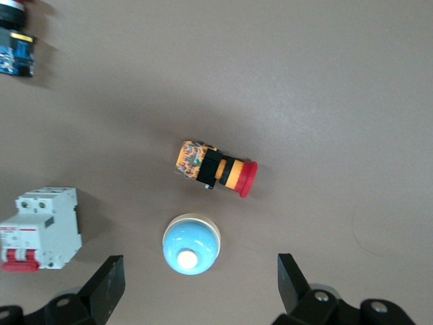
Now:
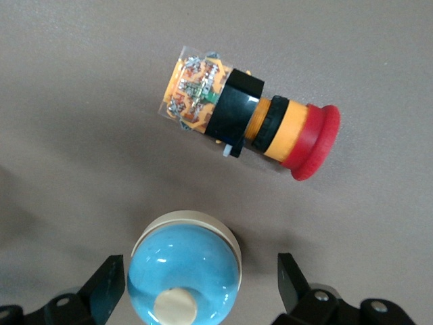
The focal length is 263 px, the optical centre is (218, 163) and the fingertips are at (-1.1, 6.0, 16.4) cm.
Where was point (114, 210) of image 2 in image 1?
[152, 215]
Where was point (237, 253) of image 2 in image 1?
[217, 233]
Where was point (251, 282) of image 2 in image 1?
[227, 249]
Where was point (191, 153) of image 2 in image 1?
[190, 185]
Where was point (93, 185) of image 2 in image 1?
[141, 203]
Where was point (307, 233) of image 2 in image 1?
[251, 221]
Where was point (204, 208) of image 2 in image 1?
[199, 212]
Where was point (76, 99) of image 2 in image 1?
[131, 161]
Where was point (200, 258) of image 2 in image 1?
[198, 237]
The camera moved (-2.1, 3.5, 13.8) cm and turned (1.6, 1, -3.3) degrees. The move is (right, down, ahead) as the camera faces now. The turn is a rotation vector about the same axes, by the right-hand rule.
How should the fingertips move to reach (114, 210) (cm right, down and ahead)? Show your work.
Match in image 1: (152, 215)
Lens distortion: small
Corrected for the turn = (152, 215) rotated by (-1.6, -1, 3.3) degrees = (144, 219)
Shift in x = 144 − 114 = 30 px
Pixels from centre = 144 − 218 = -74 px
Depth = (focal length × move right − pixels from centre × move ahead) / shift = (263 × (-2.1) − (-74) × 13.8) / 30 = (-552.3 − (-1021.2)) / 30 = 468.9 / 30 = 15.6 cm
Right of the camera = (x − centre x) × depth / focal length = (114 − 218) × 15.6 / 263 = -6.2 cm
Down from the camera = (y − centre y) × depth / focal length = (210 − 163) × 15.6 / 263 = 2.8 cm
From the fingertips = (right, down, depth) − fingertips = (-6.2, 2.8, 15.6) − (-1.1, 6.0, 16.4) = (-5.1, -3.2, -0.8) cm
If I closed now, would that point be between the fingertips? no
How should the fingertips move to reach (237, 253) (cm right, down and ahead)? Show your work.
Match in image 1: (217, 233)
Lens distortion: small
Corrected for the turn = (217, 233) rotated by (-1.6, -1, 3.3) degrees = (208, 241)
Shift in x = 208 − 237 = -29 px
Pixels from centre = 208 − 218 = -10 px
Depth = (focal length × move right − pixels from centre × move ahead) / shift = (263 × (-2.1) − (-10) × 13.8) / (-29) = (-552.3 − (-138)) / (-29) = -414.3 / (-29) = 14.3 cm
Right of the camera = (x − centre x) × depth / focal length = (237 − 218) × 14.3 / 263 = 1.0 cm
Down from the camera = (y − centre y) × depth / focal length = (253 − 163) × 14.3 / 263 = 4.9 cm
From the fingertips = (right, down, depth) − fingertips = (1.0, 4.9, 14.3) − (-1.1, 6.0, 16.4) = (2.1, -1.1, -2.1) cm
If I closed now, would that point be between the fingertips? maybe
